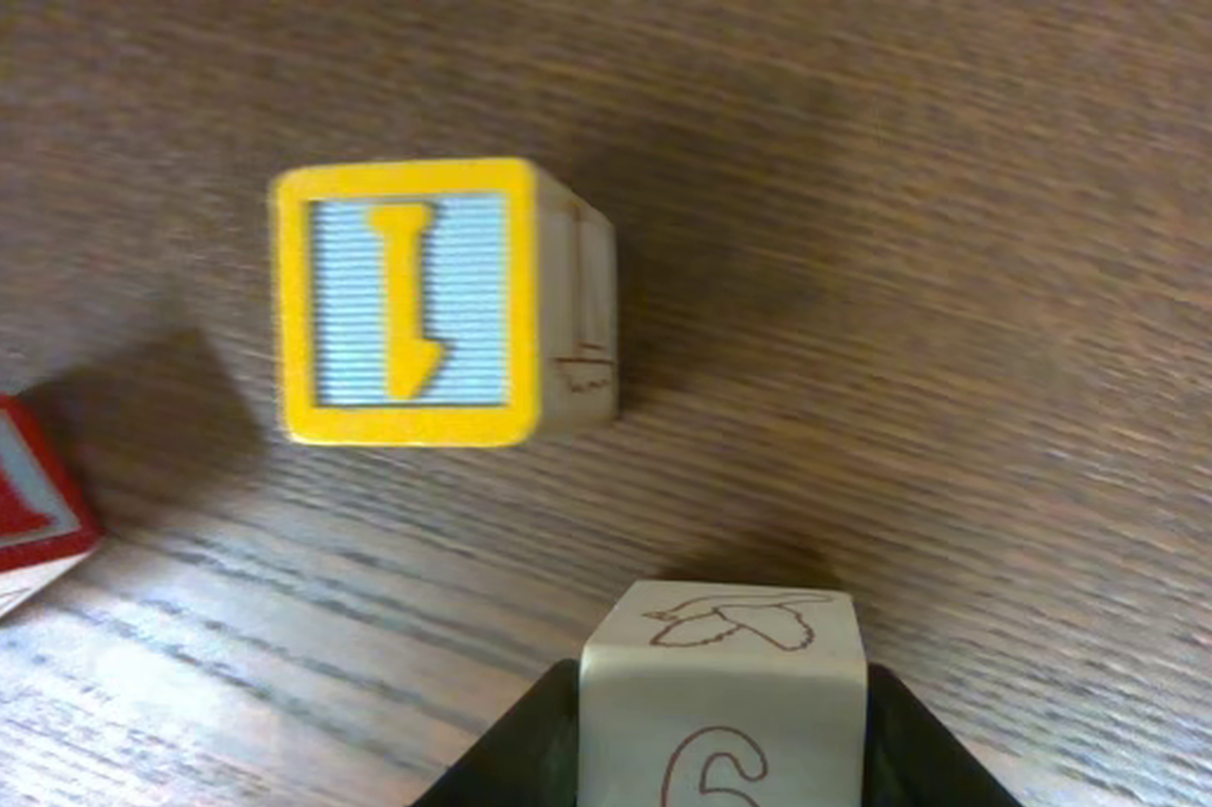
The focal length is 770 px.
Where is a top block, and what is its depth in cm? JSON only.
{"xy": [443, 257], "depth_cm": 8.0}
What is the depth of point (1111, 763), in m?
0.103
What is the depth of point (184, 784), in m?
0.123
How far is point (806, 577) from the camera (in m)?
0.108
